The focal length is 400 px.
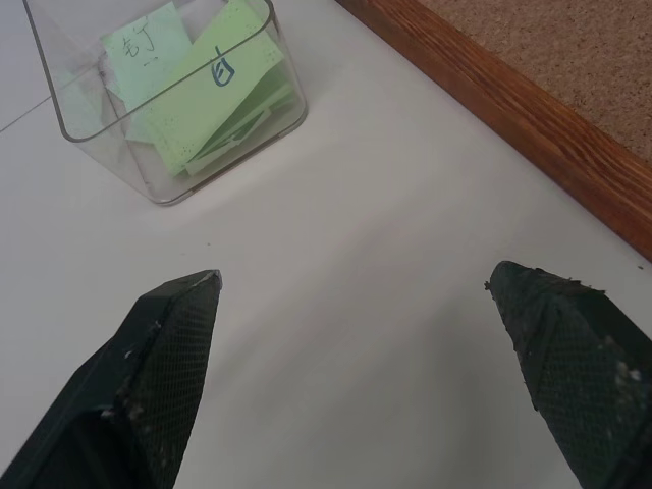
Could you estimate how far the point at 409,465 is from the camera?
112 millimetres

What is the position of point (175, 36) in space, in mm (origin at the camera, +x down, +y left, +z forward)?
(-119, 85, 220)

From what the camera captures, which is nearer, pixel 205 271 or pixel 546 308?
pixel 546 308

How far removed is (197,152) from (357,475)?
15.2cm

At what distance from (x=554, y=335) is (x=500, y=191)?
89 millimetres

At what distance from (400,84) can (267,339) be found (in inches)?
5.14

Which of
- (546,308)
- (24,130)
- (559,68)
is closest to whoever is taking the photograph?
(546,308)

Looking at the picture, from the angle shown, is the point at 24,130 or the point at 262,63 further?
the point at 24,130

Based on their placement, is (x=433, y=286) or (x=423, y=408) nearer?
(x=423, y=408)

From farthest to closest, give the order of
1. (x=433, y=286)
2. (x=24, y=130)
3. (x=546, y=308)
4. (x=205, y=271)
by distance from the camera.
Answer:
(x=24, y=130)
(x=433, y=286)
(x=205, y=271)
(x=546, y=308)

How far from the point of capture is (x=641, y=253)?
132mm

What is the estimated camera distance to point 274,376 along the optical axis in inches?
5.22

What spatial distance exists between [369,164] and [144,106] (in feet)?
0.33

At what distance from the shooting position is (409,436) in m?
0.12

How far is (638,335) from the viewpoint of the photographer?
6.3cm

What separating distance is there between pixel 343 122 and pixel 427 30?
0.07m

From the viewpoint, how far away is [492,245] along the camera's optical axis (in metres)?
0.14

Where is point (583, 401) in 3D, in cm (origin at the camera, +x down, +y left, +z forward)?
(2.7, -4.4, 6.8)

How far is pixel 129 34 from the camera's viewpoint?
224 millimetres

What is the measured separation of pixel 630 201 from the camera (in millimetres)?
135

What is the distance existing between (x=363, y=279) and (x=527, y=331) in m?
0.07

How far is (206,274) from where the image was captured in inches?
3.83

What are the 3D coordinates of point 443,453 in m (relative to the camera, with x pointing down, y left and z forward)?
(0.058, -0.033, 0.110)
